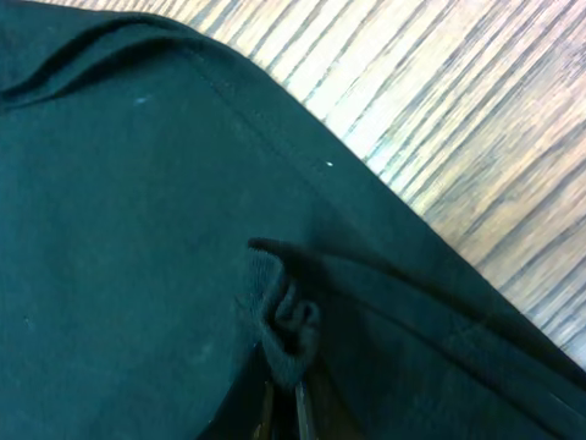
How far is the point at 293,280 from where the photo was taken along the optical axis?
0.469ft

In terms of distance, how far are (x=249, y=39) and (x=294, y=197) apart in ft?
0.205

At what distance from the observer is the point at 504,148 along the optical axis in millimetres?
130

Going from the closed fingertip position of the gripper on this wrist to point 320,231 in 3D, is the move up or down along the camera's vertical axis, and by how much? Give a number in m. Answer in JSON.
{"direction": "up", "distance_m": 0.030}

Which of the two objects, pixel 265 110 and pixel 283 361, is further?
pixel 265 110

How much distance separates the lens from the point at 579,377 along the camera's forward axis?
122mm

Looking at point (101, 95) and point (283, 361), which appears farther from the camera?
point (101, 95)

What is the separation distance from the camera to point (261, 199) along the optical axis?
147 mm

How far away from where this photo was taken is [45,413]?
16.7 centimetres

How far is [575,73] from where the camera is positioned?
0.126 meters

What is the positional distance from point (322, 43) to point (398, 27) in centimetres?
2.7

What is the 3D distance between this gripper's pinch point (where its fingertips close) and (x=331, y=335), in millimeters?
48

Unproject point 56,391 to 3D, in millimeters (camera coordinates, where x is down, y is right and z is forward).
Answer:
(74, -101, 166)

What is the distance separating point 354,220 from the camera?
13.8 centimetres

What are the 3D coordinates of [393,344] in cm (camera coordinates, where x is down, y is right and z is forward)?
(4.2, 3.4, 13.5)

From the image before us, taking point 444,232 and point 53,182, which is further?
point 53,182

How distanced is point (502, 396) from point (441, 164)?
0.252 feet

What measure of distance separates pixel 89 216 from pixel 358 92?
0.398 ft

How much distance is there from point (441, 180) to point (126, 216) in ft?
0.402

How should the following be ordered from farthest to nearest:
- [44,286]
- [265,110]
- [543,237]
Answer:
[44,286] → [265,110] → [543,237]

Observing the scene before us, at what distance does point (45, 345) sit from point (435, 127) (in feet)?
0.595

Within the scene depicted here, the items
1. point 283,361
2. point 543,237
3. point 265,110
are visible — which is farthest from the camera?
point 265,110

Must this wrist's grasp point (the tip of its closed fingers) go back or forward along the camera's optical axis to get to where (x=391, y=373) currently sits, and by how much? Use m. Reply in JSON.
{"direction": "forward", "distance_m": 0.039}

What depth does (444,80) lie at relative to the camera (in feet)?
0.440

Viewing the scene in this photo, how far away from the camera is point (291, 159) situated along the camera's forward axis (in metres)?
0.144

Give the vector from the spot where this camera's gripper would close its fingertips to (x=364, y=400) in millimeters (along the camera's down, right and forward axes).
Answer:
(26, 27, 39)

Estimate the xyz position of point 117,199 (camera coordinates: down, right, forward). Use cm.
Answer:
(-0.8, -7.3, 16.4)
